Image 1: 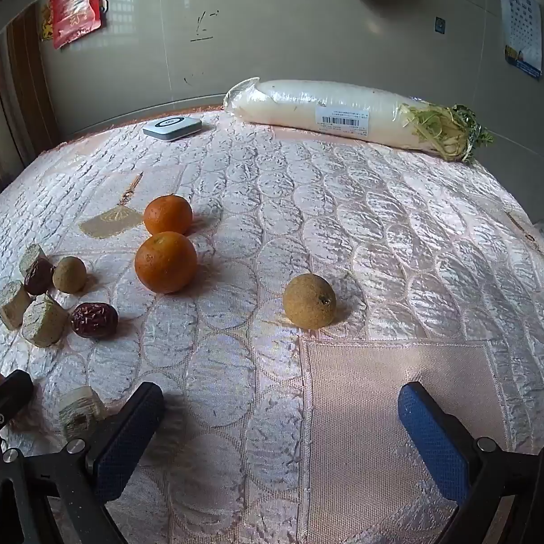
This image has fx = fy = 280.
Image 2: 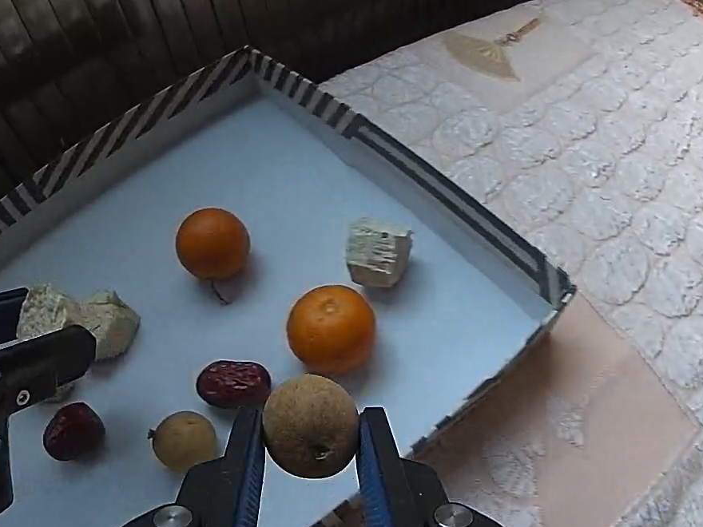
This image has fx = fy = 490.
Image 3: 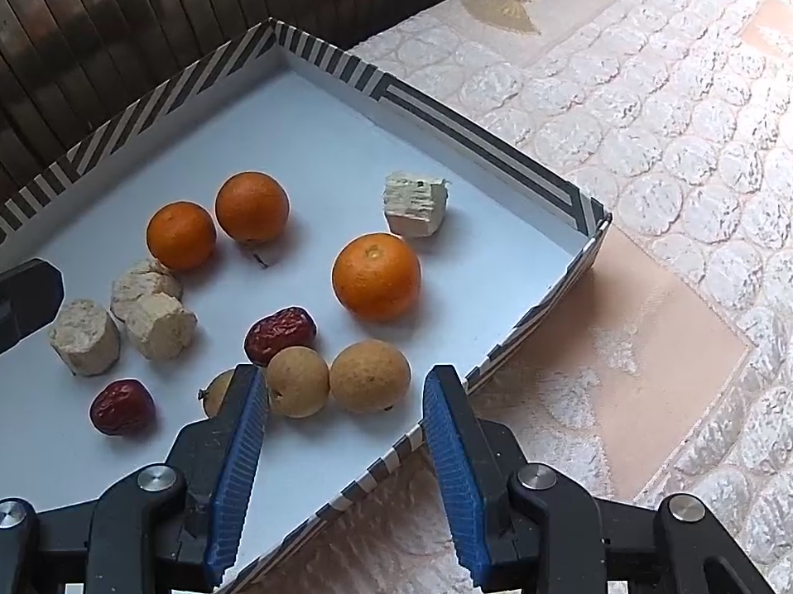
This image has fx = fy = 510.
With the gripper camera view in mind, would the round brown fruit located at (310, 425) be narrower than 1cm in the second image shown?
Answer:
no
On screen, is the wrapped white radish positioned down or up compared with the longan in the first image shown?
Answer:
up
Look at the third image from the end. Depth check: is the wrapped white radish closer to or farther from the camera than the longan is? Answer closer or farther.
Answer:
farther
